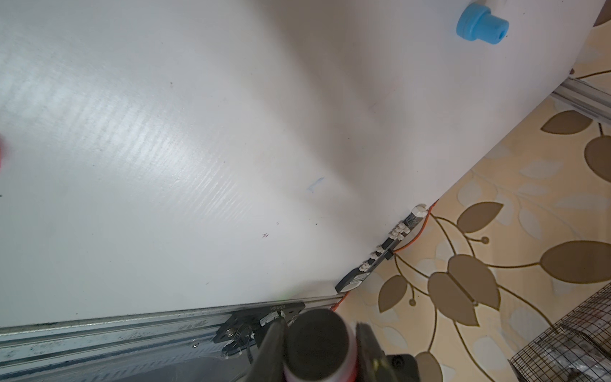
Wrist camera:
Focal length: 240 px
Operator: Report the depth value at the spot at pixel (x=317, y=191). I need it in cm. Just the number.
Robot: 28.8
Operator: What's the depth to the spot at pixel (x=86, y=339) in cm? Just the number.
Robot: 24.6
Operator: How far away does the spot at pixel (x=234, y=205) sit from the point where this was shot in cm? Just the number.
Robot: 23.3
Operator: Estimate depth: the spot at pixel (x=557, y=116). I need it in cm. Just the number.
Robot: 52.3
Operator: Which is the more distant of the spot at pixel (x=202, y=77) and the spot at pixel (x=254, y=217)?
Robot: spot at pixel (x=254, y=217)
